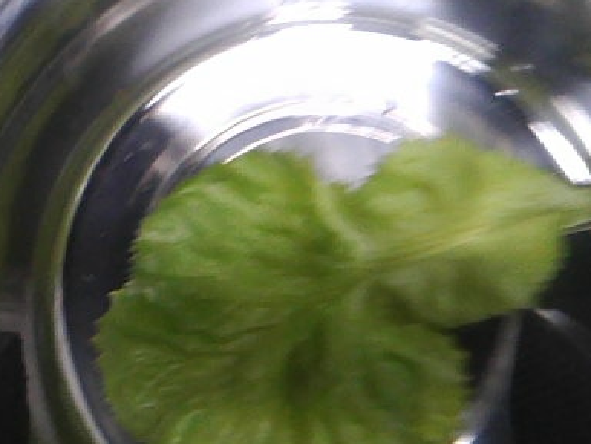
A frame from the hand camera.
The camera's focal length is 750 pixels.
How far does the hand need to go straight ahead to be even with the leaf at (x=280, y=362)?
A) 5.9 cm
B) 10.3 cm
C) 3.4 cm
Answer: B)
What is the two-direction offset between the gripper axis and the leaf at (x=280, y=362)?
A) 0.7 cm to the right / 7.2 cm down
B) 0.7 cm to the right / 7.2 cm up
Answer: A)
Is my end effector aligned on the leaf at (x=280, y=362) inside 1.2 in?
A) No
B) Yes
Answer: A)
